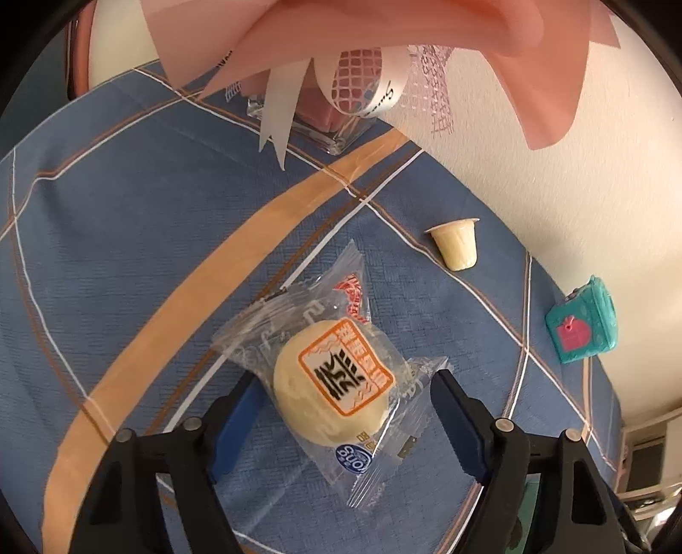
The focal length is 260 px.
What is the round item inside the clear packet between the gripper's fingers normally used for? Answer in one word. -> Eating
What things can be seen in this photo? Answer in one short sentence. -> There is a wrapped round pastry, a small cream-coloured cup, a teal container, pink wrapping with white ribbon, and a blue patterned cloth.
Say which is nearer to the lens: point (186, 237) or point (505, 250). -> Point (186, 237).
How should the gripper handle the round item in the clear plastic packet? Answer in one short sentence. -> Hold it gently so that the soft-looking food inside isn't crushed.
